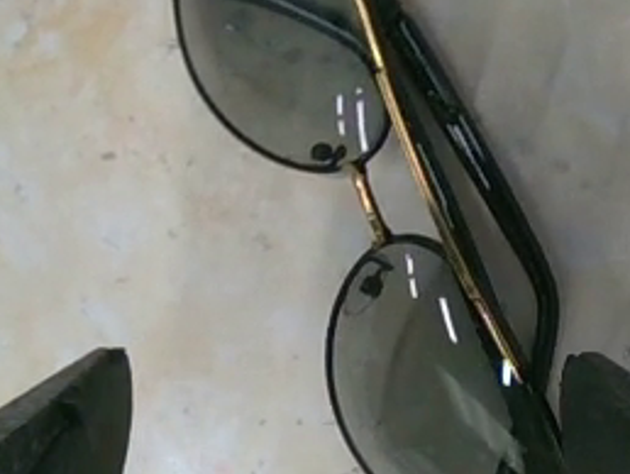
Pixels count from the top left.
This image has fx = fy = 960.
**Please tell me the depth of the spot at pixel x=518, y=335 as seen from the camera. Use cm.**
About 17.5 cm from the camera.

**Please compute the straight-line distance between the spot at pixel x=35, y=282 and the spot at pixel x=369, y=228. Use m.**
They're about 0.090 m apart.

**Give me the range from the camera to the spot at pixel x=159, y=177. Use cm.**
20.8 cm, roughly.

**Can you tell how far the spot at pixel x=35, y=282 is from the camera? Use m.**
It's 0.232 m away.

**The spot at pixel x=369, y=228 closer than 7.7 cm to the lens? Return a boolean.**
false

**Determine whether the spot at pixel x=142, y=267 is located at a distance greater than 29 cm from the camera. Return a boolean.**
false

